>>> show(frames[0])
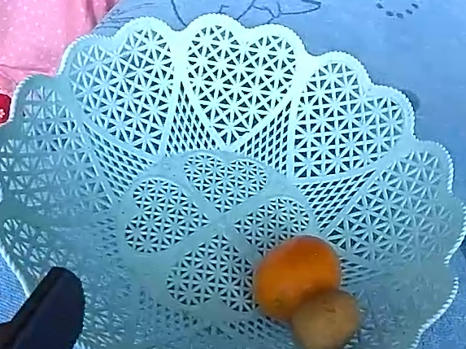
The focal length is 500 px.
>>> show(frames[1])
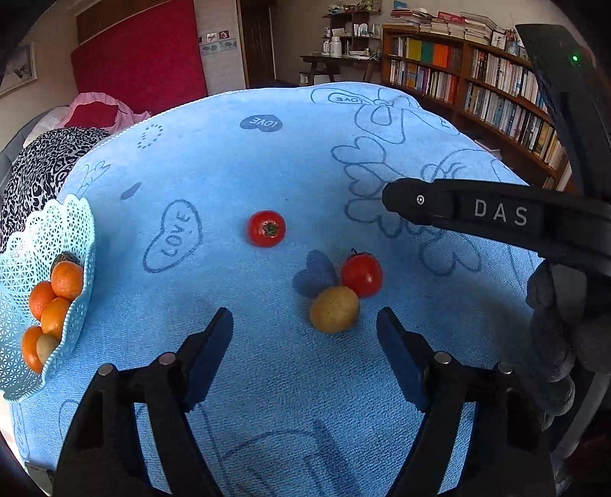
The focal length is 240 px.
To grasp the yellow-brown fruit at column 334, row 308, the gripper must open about 28 millimetres.
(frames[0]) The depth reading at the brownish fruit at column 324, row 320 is 183 millimetres.
